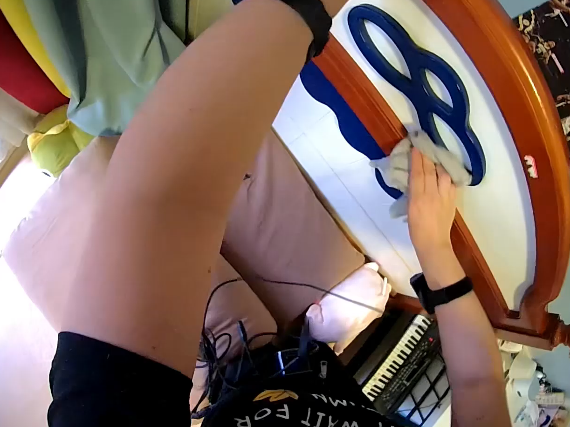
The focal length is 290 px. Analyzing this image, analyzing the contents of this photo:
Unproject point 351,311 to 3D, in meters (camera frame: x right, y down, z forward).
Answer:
(0.177, 0.273, 0.747)

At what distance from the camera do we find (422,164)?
0.363 meters

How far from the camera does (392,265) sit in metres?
0.799

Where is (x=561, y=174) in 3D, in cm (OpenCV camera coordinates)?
(31.0, -3.8, 20.8)

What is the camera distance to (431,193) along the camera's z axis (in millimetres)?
353

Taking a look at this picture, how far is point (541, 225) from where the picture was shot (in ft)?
0.887

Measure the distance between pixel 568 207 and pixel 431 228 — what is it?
7.84 inches

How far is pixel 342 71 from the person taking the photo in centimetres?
38.5

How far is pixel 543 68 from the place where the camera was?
0.243m

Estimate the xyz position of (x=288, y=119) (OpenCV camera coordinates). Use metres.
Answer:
(0.005, -0.234, 0.690)

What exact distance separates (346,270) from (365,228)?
0.143m

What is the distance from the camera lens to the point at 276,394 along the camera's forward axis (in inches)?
9.18

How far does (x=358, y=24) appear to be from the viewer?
0.305 m

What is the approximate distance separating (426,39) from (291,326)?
0.743 metres

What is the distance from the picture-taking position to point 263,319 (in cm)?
69.7
